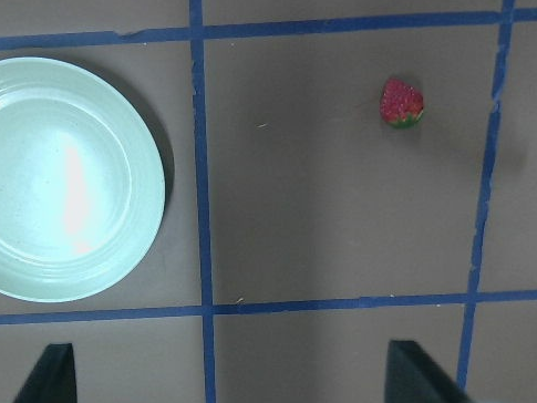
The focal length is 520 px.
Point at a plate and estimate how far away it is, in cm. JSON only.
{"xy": [40, 175], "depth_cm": 42.9}
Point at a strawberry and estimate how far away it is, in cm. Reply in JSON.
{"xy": [401, 101], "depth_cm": 39.3}
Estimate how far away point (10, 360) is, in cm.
48.9
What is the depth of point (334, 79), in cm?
41.0
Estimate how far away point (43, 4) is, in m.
0.394
